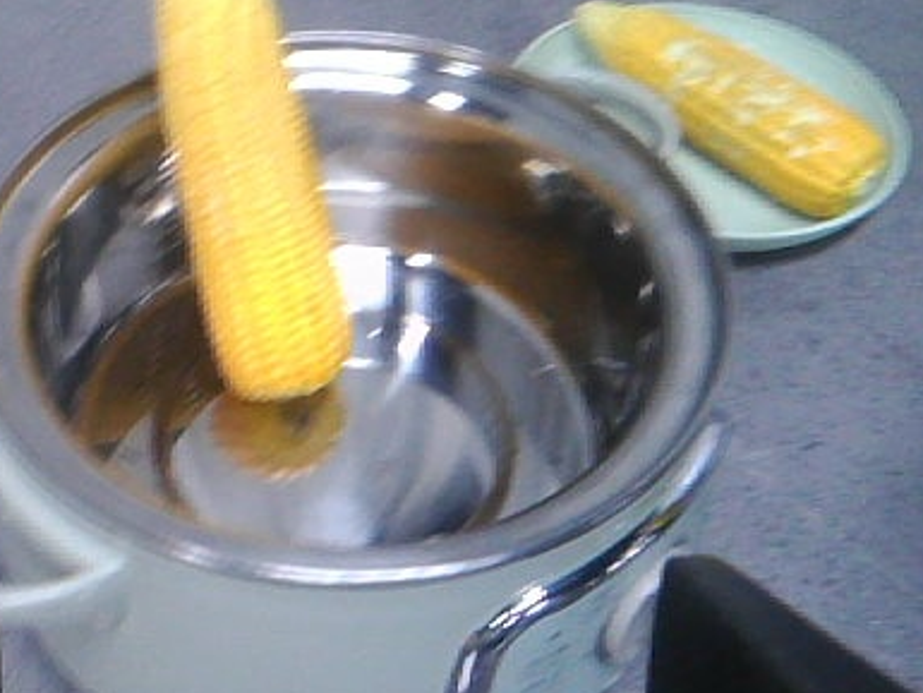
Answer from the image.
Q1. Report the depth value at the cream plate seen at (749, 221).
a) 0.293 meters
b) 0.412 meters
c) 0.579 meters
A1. c

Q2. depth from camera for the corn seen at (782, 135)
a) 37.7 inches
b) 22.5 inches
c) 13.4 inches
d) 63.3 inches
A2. b

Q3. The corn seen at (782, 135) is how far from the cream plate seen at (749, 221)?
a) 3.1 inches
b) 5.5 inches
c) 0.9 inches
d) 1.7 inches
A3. d

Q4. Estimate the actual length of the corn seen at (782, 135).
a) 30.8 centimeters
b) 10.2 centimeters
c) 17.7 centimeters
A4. c

